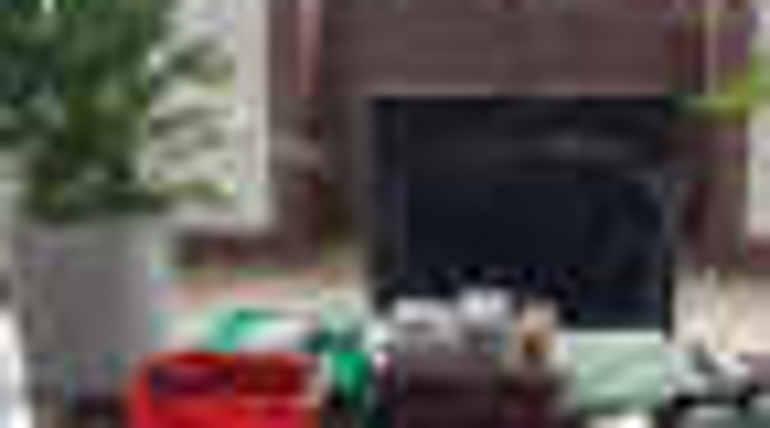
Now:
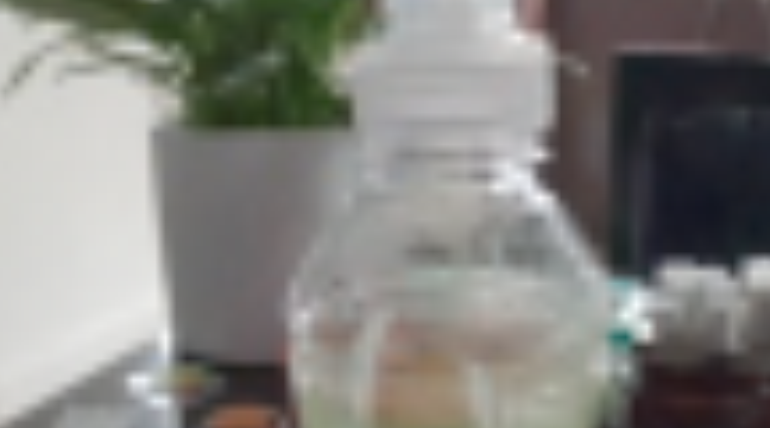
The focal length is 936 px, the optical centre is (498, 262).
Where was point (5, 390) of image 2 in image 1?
out of view
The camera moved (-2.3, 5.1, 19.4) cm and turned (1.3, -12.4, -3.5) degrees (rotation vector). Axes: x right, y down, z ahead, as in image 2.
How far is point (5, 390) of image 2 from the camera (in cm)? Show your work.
Match in image 1: out of view, so can't triangulate
Estimated depth: about 119.7 cm
